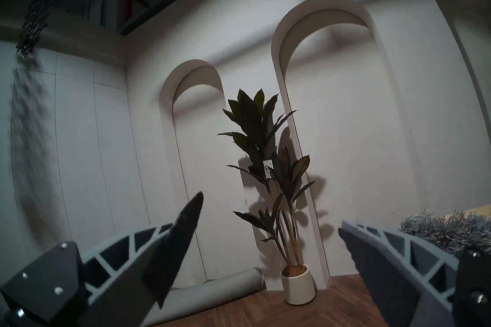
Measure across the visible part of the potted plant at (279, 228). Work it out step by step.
Real size ~ 143.9 cm
Edges: (254, 96), (294, 304)
Size in pixels = sqrt((294 - 254)**2 + (304 - 96)**2) = 212 px
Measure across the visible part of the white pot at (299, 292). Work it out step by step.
Real size ~ 21.4 cm
Edges: (283, 289), (313, 282)
Size in pixels = sqrt((313 - 283)**2 + (289 - 282)**2) = 31 px
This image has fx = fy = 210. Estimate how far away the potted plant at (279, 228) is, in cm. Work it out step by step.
Depth = focal length * real size / size in pixels = 210 * 143.9 / 212 = 142.5 cm
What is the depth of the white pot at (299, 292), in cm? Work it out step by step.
Depth = focal length * real size / size in pixels = 210 * 21.4 / 31 = 145.0 cm
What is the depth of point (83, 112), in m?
1.75
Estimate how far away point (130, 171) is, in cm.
212.3
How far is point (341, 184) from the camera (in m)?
1.67
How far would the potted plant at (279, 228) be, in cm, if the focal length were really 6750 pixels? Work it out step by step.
Depth = focal length * real size / size in pixels = 6750 * 143.9 / 212 = 4581.7 cm
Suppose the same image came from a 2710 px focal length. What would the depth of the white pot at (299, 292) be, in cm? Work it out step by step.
Depth = focal length * real size / size in pixels = 2710 * 21.4 / 31 = 1870.8 cm
